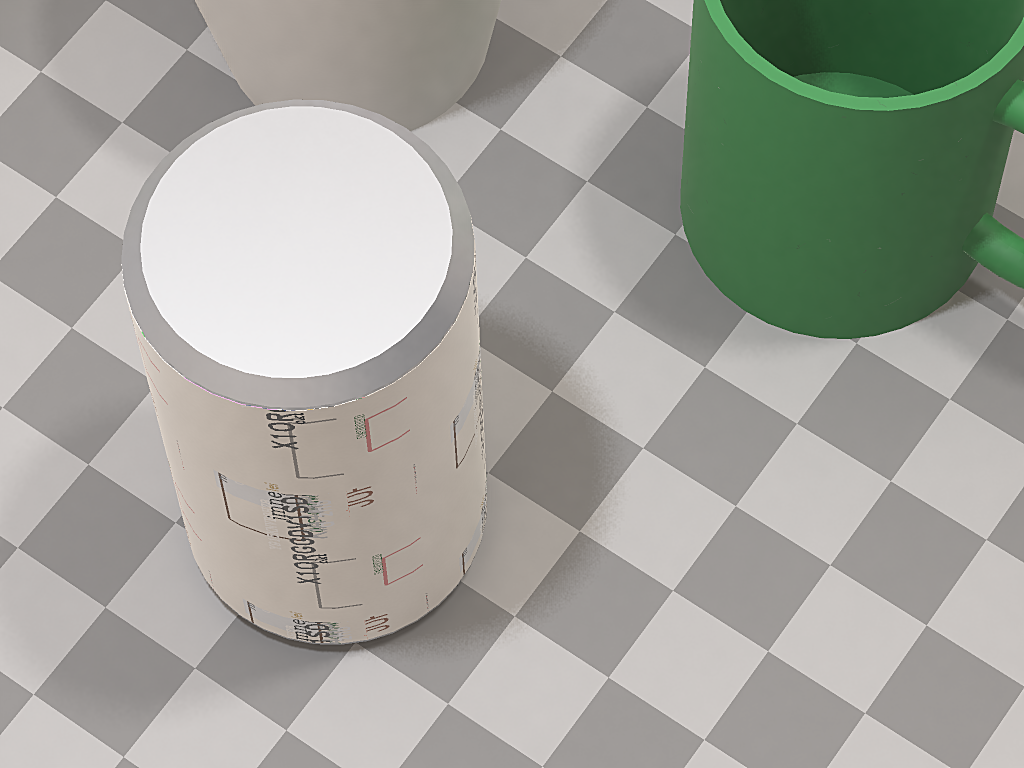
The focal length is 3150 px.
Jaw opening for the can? Around 2.5 inches.
